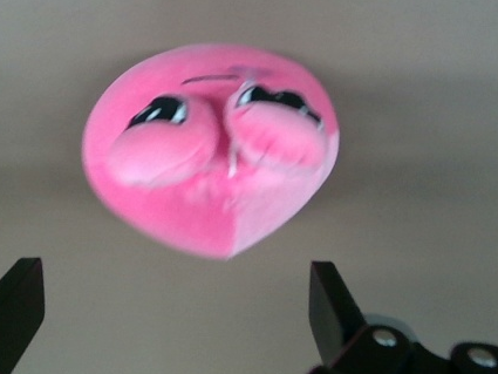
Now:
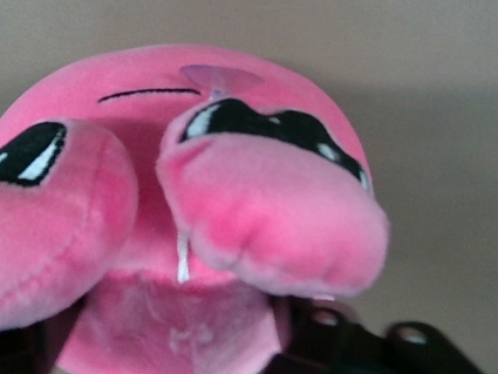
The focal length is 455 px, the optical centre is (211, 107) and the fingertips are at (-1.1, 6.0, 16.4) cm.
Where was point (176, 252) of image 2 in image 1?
[228, 163]
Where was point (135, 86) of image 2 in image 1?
[201, 73]
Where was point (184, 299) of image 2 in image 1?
[232, 185]
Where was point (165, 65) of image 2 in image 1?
[218, 62]
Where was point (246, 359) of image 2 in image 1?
[261, 221]
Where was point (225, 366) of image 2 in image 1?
[251, 223]
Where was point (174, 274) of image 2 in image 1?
[226, 173]
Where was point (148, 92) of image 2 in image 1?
[210, 77]
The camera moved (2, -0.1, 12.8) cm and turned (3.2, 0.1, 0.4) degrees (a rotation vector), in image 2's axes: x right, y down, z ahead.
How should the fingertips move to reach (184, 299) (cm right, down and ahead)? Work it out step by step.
Match in image 1: (232, 185)
Lens distortion: small
Corrected for the turn = (232, 185) rotated by (-3.2, -0.1, -0.4) degrees = (232, 211)
Parallax in y = 211 − 299 = -88 px
Pixels from centre = 211 − 107 = 104 px
Depth = (focal length × move down − pixels from centre × move ahead) ÷ parallax = (455 × (-0.1) − 104 × 12.8) ÷ (-88) = (-45.5 − 1331.2) ÷ (-88) = -1376.7 ÷ (-88) = 15.6 cm
Right of the camera = (x − centre x) × depth ÷ focal length = (184 − 211) × 15.6 ÷ 455 = -0.9 cm
Down from the camera = (y − centre y) × depth ÷ focal length = (299 − 107) × 15.6 ÷ 455 = 6.6 cm
From the fingertips = (right, down, depth) − fingertips = (-0.9, 6.6, 15.6) − (-1.1, 6.0, 16.4) = (0.2, 0.6, -0.8) cm
Between the fingers? yes
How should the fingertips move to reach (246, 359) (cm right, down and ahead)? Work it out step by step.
Match in image 1: (261, 221)
Lens distortion: small
Corrected for the turn = (261, 221) rotated by (-3.2, -0.1, -0.4) degrees = (262, 248)
Parallax in y = 248 − 359 = -111 px
Pixels from centre = 248 − 107 = 141 px
Depth = (focal length × move down − pixels from centre × move ahead) ÷ parallax = (455 × (-0.1) − 141 × 12.8) ÷ (-111) = (-45.5 − 1804.8) ÷ (-111) = -1850.3 ÷ (-111) = 16.7 cm
Right of the camera = (x − centre x) × depth ÷ focal length = (246 − 211) × 16.7 ÷ 455 = 1.3 cm
Down from the camera = (y − centre y) × depth ÷ focal length = (359 − 107) × 16.7 ÷ 455 = 9.2 cm
From the fingertips = (right, down, depth) − fingertips = (1.3, 9.2, 16.7) − (-1.1, 6.0, 16.4) = (2.4, 3.2, 0.3) cm
Between the fingers? no
